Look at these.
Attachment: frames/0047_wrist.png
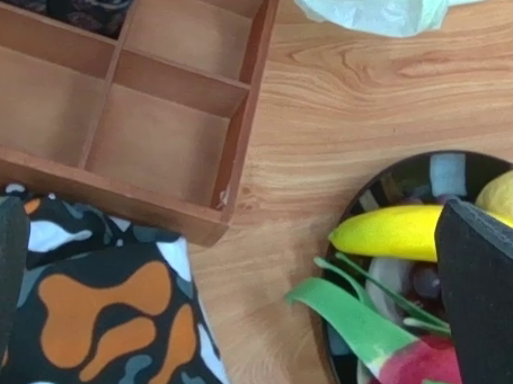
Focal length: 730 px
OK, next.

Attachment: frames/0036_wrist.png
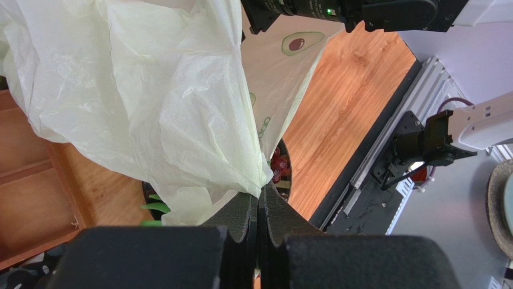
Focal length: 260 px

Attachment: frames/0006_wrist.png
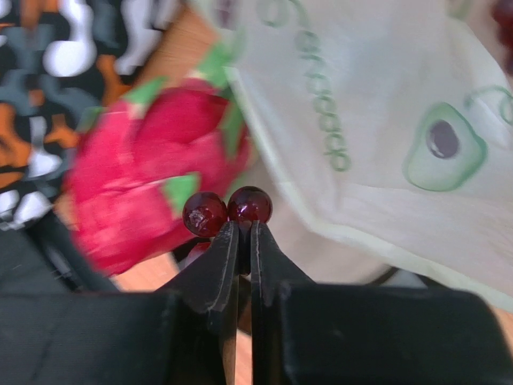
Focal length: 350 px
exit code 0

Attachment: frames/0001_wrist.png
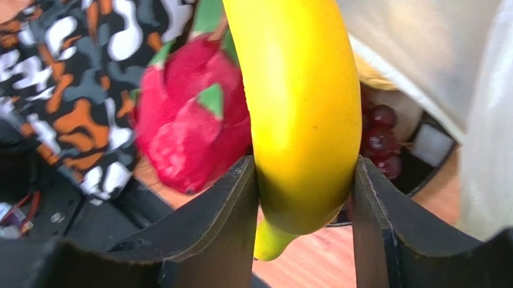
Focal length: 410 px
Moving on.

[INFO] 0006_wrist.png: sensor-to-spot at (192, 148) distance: 178mm
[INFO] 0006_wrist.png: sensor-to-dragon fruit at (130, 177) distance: 169mm
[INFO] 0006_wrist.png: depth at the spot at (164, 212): 168mm
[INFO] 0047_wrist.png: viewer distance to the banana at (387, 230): 424mm
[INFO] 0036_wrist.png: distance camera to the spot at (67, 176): 297mm
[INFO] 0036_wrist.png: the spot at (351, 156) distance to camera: 518mm
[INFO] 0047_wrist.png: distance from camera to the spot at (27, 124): 437mm
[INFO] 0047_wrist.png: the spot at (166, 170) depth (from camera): 456mm
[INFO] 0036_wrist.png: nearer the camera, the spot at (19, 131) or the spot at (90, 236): The spot at (90, 236)
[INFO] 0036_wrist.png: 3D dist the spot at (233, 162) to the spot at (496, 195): 837mm
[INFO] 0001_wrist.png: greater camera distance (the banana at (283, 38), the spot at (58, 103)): The spot at (58, 103)
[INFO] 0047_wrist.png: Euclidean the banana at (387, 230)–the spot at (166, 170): 139mm
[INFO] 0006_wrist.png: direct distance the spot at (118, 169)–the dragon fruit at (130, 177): 8mm
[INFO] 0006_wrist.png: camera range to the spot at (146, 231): 169mm
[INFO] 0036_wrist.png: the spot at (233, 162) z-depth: 118mm
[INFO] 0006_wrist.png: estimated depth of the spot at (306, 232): 251mm
